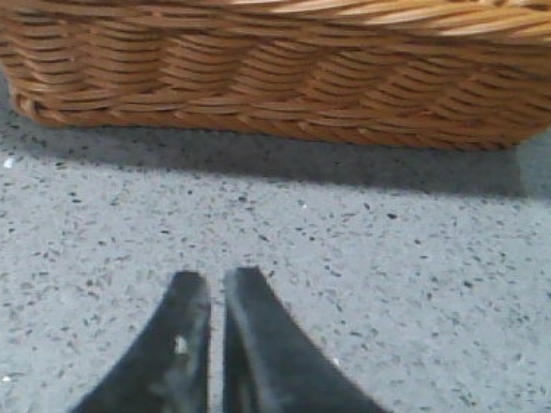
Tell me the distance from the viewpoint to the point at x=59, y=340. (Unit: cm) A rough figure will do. 16 cm.
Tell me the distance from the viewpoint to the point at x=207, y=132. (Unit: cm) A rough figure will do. 24 cm.
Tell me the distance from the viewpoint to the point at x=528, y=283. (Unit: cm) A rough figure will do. 21 cm.
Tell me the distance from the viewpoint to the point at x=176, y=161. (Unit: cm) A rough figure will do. 22 cm.
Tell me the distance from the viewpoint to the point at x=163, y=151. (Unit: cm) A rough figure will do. 22 cm.
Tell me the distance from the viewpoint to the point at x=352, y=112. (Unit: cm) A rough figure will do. 22 cm.
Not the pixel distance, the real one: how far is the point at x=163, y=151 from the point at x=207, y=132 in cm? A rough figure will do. 2 cm.
